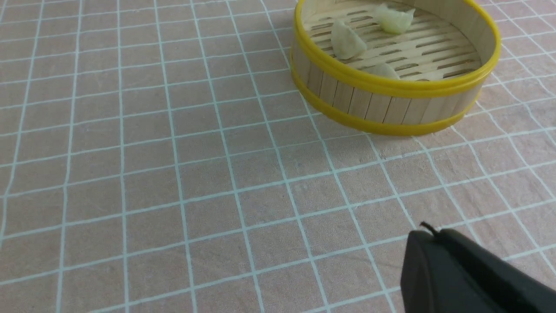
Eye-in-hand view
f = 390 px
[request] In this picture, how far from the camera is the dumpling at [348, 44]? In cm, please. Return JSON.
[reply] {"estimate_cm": 42.4}
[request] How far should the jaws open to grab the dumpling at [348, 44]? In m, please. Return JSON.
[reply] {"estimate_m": 0.030}
